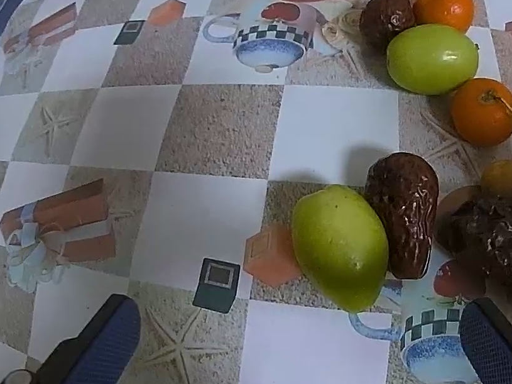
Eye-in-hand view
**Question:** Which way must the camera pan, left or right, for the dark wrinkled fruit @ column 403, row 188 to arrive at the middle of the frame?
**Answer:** right

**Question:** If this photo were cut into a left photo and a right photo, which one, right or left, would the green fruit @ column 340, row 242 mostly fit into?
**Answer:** right

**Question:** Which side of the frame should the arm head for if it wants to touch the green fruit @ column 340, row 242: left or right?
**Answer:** right

